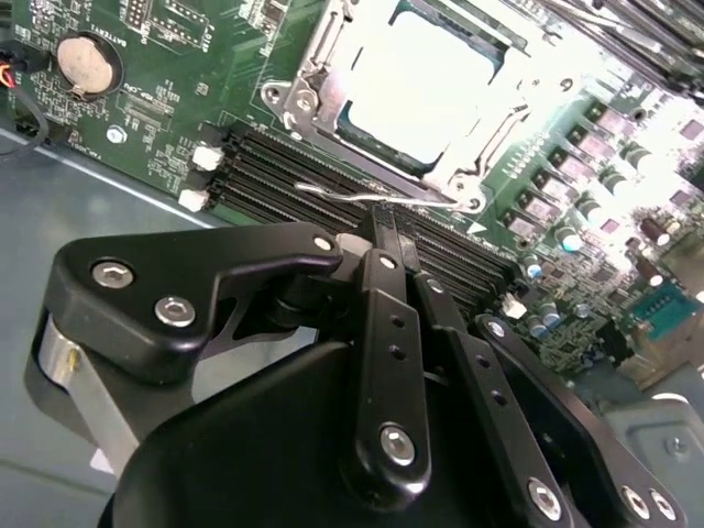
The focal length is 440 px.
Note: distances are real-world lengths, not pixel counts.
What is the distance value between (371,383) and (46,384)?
0.192ft

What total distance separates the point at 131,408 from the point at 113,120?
0.152 meters

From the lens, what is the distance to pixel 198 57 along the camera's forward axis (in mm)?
162

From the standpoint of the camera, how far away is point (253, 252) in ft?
0.312

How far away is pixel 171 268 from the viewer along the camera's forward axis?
80 millimetres

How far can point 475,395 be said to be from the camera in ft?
0.266

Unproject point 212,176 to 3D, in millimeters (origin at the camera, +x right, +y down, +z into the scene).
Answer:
(-55, -34, 174)

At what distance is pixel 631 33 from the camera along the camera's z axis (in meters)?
0.147

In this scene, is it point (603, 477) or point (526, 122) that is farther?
point (526, 122)

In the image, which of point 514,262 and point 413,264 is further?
point 514,262

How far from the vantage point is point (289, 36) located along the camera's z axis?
0.513 ft

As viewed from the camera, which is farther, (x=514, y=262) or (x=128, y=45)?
(x=514, y=262)

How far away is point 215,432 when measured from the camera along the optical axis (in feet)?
0.195

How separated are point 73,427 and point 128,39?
0.468ft

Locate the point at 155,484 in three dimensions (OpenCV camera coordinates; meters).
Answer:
(-0.023, 0.026, 0.051)

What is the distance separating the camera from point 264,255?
96 millimetres

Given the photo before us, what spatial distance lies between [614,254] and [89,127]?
0.236 meters
